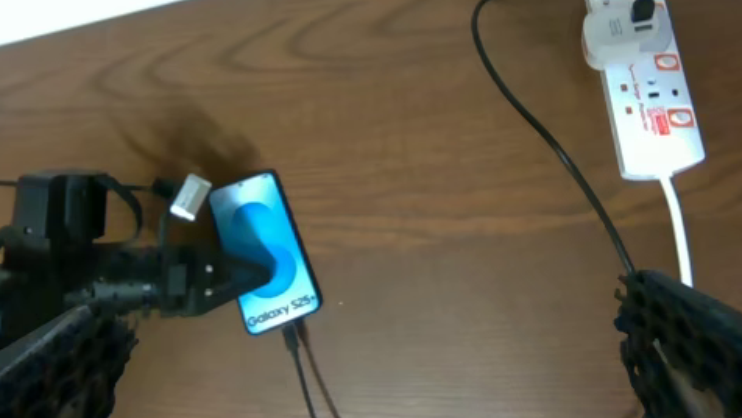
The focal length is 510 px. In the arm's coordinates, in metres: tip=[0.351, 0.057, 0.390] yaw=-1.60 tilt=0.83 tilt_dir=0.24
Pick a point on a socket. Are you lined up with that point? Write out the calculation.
Socket: pixel (646, 89)
Spot straight below the gripper: (483, 335)
Error right in the picture: about 0.161 m
Error up in the picture: about 0.207 m
Picture right, in the arm's axes = (cos(yaw), sin(yaw)) = (cos(-1.60), sin(-1.60)) = (-0.029, -1.000)
Picture up, in the arm's axes = (-sin(yaw), cos(yaw)) = (1.000, -0.029)
Move = error right * picture right + error up * picture up = 0.161 * (-0.029, -1.000) + 0.207 * (1.000, -0.029) = (0.202, -0.167) m
New position = tip + move = (0.351, 0.057) + (0.202, -0.167) = (0.553, -0.110) m
Distance to move = sqrt(0.202^2 + (-0.167)^2) = 0.262 m
Lined up (within 0.02 m)? 0.262 >= 0.02, so no
